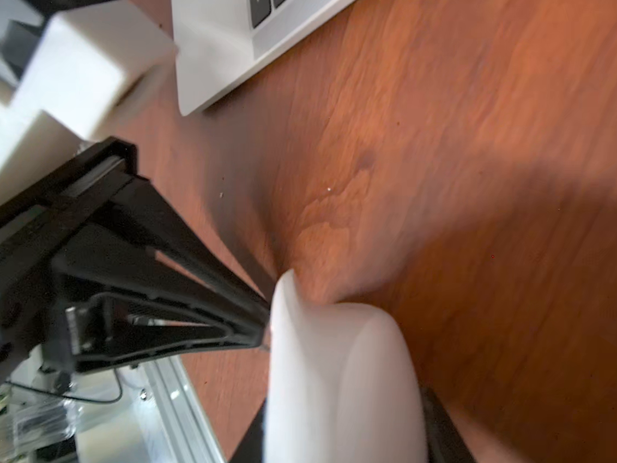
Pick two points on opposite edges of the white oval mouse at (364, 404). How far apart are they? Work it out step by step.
Actual size ≈ 2.9 cm
Endpoints: (266, 403), (421, 405)
Size in pixels = √((421 − 266)² + (405 − 403)²) = 155 px
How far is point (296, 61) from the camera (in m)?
0.160
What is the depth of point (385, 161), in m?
0.126
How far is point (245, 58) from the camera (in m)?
0.180
